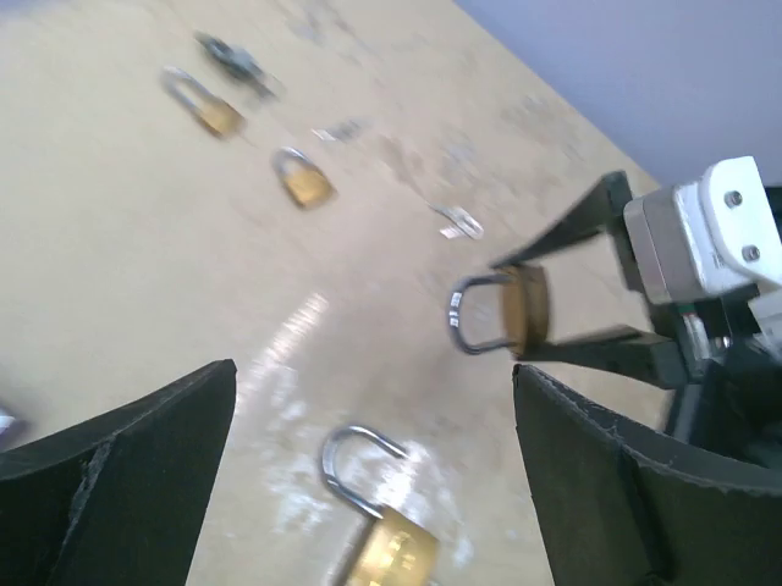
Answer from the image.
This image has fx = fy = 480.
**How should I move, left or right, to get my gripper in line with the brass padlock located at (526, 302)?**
Right, no doubt.

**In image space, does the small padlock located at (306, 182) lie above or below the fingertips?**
The small padlock located at (306, 182) appears above the fingertips in the photo.

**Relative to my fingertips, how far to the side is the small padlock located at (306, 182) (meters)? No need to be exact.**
My estimate is 0.07 m left.

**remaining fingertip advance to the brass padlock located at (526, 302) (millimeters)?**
118 mm forward.

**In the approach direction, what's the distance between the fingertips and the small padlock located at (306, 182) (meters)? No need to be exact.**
The small padlock located at (306, 182): 0.28 m.

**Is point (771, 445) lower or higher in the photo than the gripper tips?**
Point (771, 445) is lower in the photo.

